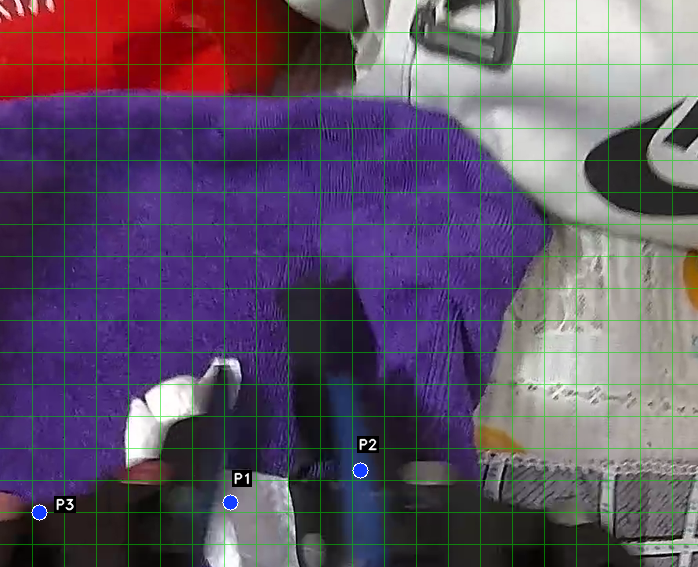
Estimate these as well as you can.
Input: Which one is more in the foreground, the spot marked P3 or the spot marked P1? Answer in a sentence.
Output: Weighing the spot marked P3 against the spot marked P1 for camera distance, the nearer is the spot marked P3.
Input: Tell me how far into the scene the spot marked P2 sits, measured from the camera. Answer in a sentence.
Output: The spot marked P2 has a depth from the camera of 8.1 cm.
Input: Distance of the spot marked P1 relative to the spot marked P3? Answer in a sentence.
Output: The actual distance between the spot marked P3 and the spot marked P1 is close to 6.5 cm.
